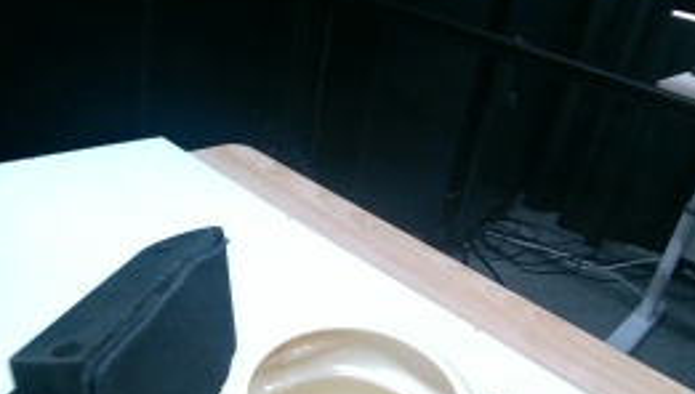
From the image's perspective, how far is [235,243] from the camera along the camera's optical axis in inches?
18.89

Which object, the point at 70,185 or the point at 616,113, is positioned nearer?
the point at 70,185

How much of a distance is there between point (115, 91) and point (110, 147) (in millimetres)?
834

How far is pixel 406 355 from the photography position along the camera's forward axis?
24.6 cm

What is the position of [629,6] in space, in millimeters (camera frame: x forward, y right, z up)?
(1804, 924, 626)

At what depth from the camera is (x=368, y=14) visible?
1331mm

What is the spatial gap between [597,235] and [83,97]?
66.31 inches

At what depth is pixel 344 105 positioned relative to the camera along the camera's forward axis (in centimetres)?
165.3

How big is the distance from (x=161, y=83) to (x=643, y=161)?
1.570m

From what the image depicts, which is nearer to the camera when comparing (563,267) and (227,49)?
(227,49)

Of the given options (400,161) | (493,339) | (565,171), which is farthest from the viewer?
(565,171)

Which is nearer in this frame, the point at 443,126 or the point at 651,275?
the point at 443,126

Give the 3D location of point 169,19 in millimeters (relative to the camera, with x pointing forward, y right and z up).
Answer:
(1372, -391, 395)

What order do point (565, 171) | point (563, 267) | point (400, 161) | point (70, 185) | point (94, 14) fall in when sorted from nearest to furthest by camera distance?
point (70, 185), point (94, 14), point (400, 161), point (563, 267), point (565, 171)

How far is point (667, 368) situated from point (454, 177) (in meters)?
0.795

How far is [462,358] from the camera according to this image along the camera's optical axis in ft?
1.271

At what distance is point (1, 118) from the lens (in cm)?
121.3

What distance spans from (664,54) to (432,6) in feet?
2.747

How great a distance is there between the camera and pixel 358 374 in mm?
258

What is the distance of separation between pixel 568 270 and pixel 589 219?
28.8 centimetres

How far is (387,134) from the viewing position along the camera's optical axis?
168.3 cm

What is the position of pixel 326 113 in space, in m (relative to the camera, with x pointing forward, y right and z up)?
(1.666, -0.053, 0.235)

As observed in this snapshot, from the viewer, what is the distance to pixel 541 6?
5.308 ft
